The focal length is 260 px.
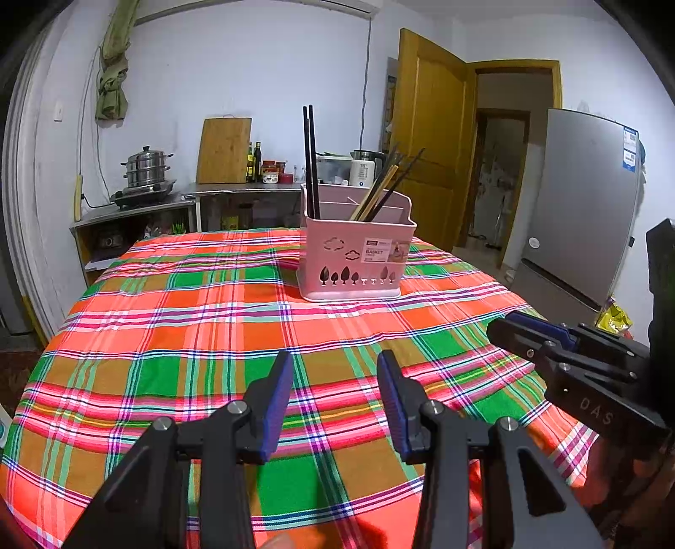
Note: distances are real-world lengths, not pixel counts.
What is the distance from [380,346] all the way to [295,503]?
0.180 metres

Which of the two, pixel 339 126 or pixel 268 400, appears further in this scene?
pixel 339 126

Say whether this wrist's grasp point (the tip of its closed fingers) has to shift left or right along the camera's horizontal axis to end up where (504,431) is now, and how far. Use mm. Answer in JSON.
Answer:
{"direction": "right", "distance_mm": 54}

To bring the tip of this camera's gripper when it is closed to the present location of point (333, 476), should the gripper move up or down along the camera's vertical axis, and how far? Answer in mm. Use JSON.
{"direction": "down", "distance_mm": 91}

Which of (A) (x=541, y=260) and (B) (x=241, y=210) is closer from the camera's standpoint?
(A) (x=541, y=260)

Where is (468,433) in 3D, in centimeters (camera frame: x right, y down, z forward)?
(4.3, 4.6, 6.6)

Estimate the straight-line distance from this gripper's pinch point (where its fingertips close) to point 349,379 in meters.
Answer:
0.106

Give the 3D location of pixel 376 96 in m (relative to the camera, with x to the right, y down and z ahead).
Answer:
(0.317, -1.451, 1.525)

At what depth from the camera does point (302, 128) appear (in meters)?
1.483

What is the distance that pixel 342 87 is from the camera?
4.643ft

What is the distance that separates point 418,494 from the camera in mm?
129

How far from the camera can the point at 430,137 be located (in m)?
1.482

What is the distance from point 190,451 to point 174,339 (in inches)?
8.23

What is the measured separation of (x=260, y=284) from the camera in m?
0.347

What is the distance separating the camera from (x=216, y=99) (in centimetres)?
116.8

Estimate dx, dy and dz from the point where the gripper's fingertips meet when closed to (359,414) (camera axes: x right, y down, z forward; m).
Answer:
(0.021, 0.065, 0.061)

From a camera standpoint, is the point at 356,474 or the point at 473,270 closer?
the point at 356,474

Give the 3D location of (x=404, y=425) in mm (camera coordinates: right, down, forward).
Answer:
(23, 43, 73)

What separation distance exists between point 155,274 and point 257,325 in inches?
8.77

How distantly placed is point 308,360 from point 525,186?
311.4 cm

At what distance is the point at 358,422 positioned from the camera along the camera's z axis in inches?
7.29

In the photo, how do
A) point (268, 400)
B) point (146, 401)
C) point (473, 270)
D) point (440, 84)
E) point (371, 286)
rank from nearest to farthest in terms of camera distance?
point (268, 400)
point (146, 401)
point (371, 286)
point (473, 270)
point (440, 84)

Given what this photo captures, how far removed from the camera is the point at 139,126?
102.5 centimetres

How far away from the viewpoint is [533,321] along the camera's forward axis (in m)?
0.141

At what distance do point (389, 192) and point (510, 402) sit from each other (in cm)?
26.9

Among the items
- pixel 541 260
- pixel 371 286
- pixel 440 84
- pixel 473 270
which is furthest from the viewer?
pixel 440 84

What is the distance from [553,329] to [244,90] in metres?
1.824
